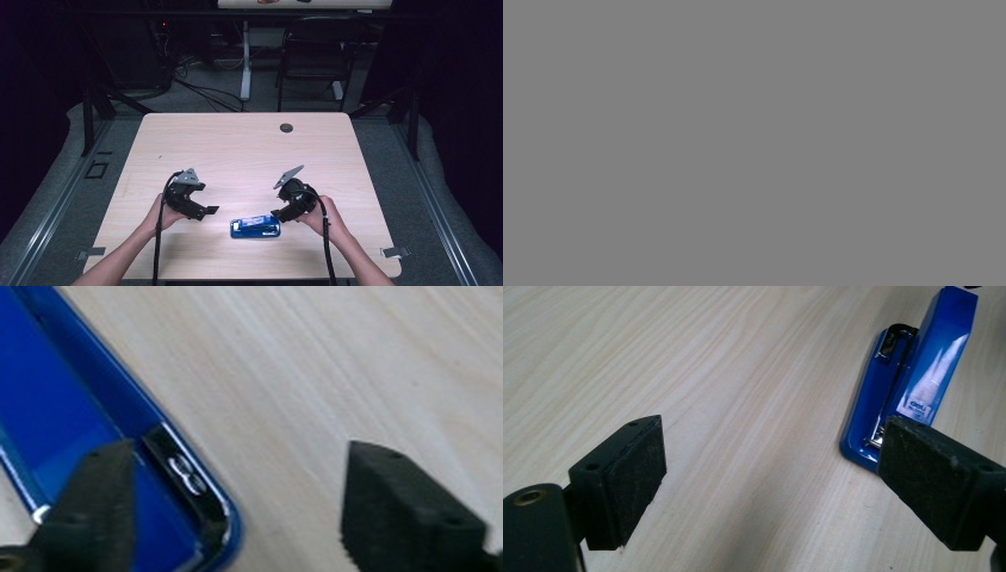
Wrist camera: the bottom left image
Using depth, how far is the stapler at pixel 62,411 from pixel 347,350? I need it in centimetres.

~10.6 cm

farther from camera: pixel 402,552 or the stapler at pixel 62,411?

the stapler at pixel 62,411

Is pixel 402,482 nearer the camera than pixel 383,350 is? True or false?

true

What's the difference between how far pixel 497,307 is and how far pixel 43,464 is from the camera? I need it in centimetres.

~4.1 cm

